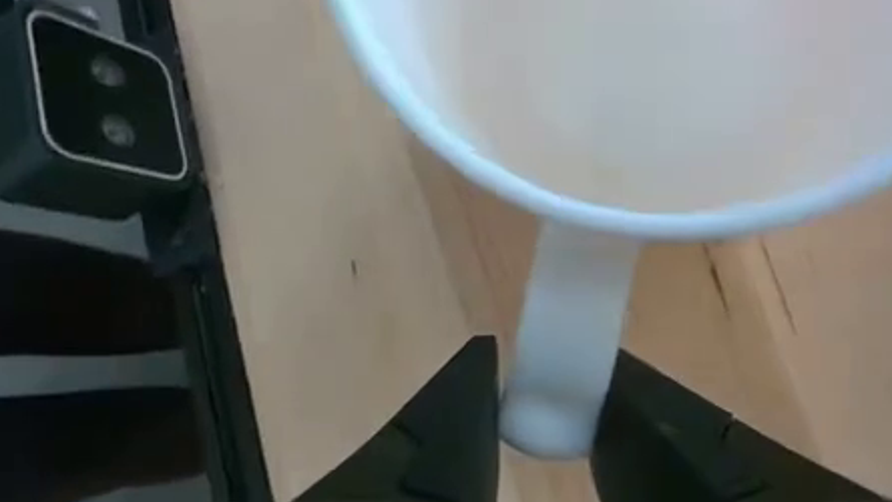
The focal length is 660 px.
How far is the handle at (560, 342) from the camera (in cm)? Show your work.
Actual span ≈ 1.3 cm
Edge pixels: (519, 333), (615, 354)
Apparent span = √((615 − 519)² + (354 − 333)²) = 98 px
Distance from the camera = focal length × actual span ÷ apparent span = 660 × 1.3 ÷ 98 = 8.8 cm
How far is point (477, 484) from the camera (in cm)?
6.5
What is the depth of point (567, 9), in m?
0.106
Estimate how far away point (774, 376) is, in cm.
14.9
